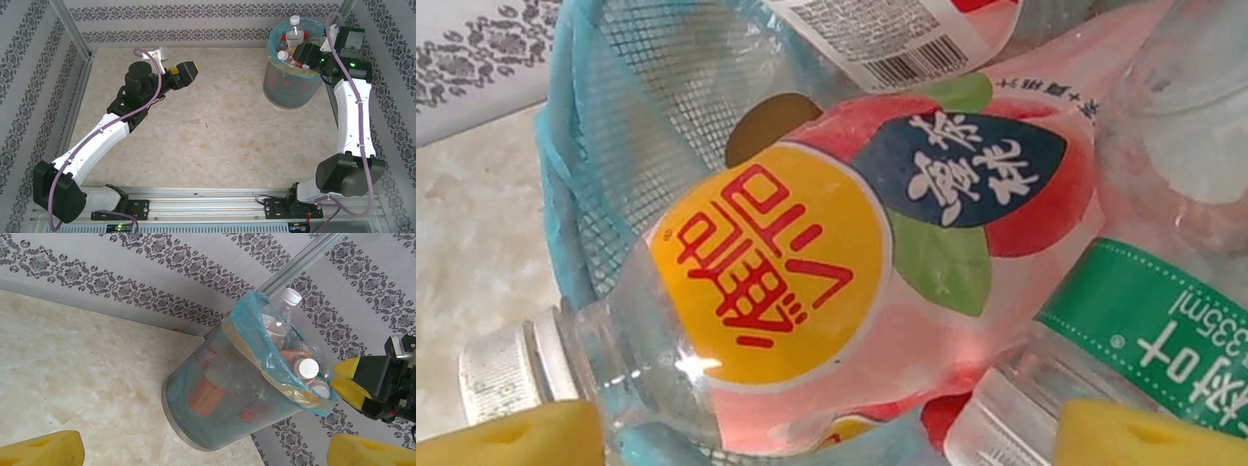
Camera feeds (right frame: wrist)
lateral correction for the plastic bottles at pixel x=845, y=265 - Right 0.3 cm.
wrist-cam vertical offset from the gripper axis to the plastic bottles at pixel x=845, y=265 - Up 0.8 cm.
